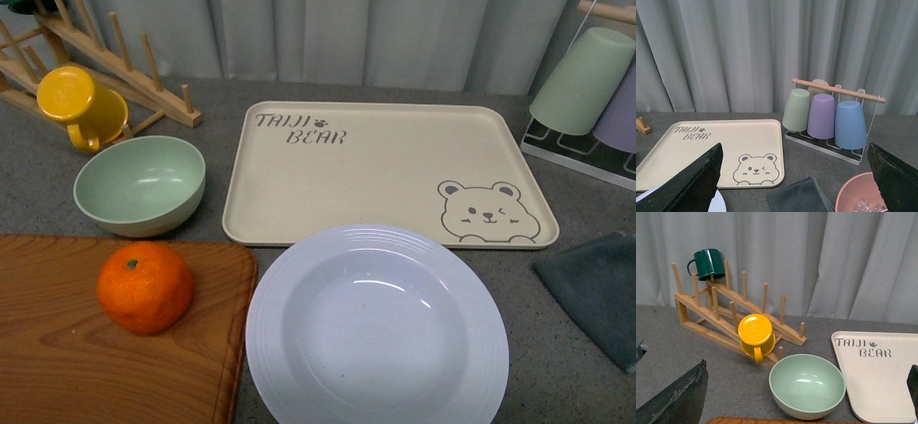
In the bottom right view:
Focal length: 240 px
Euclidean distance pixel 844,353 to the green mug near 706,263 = 41.4 centimeters
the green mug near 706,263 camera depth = 62.4 centimeters
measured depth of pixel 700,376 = 9.1 centimeters
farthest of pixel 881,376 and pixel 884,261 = Pixel 884,261
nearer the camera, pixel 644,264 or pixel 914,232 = Pixel 914,232
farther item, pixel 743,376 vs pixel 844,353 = Pixel 844,353
